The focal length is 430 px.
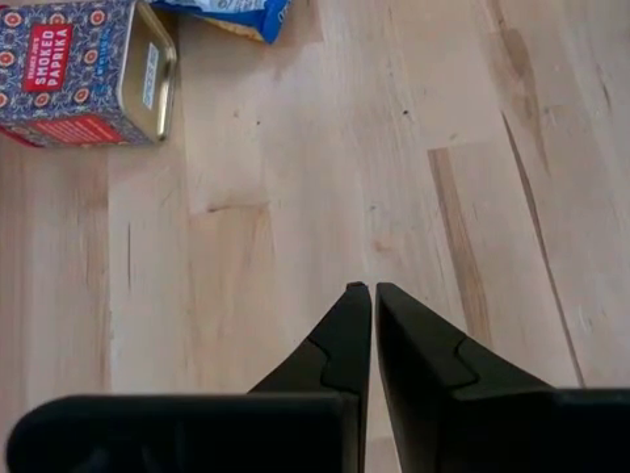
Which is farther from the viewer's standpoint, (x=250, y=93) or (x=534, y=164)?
(x=250, y=93)

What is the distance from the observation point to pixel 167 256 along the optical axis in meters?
0.230

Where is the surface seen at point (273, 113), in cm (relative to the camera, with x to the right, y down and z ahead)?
(-2.3, -6.9, 24.2)

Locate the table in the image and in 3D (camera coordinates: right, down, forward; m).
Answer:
(448, 197), at (0.069, -0.020, 0.216)

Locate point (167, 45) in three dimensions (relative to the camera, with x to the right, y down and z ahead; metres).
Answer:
(-0.085, -0.111, 0.251)

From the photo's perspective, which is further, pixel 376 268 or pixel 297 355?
pixel 376 268

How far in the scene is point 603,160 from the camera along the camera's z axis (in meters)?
0.209

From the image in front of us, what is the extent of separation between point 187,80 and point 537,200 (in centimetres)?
20.7

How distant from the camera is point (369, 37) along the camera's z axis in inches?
9.66

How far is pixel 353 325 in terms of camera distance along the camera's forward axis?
8.2 cm

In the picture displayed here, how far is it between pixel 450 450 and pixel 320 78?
21.9 centimetres

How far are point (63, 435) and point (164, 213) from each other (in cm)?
20.9

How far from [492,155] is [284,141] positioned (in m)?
0.112

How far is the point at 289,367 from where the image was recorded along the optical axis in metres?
0.067

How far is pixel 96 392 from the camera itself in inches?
8.58

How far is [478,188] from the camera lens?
215 mm

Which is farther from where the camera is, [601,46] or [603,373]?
[601,46]

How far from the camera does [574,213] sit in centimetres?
20.5
